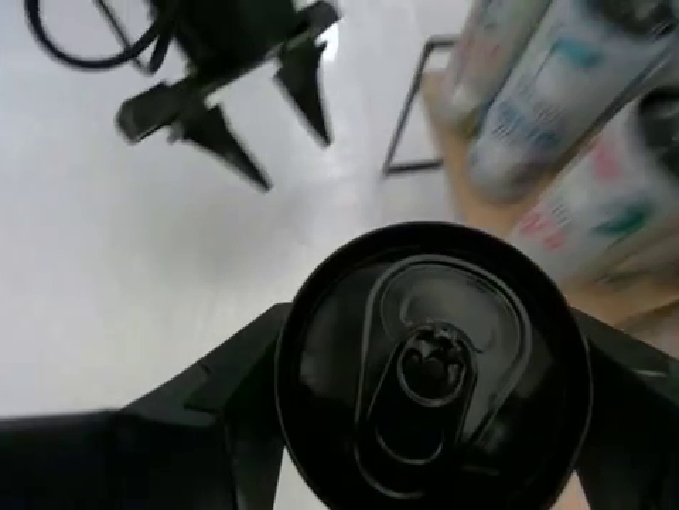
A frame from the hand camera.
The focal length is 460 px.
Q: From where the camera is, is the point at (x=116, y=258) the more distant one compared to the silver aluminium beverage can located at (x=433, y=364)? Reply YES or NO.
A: YES
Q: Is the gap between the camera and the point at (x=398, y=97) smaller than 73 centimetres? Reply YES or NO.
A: YES
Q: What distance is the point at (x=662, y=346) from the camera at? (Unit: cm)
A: 26.4
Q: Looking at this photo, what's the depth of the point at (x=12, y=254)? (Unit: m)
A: 0.444
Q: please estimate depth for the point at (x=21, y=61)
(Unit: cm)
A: 52.9
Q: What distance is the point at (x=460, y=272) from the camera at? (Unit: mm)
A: 90
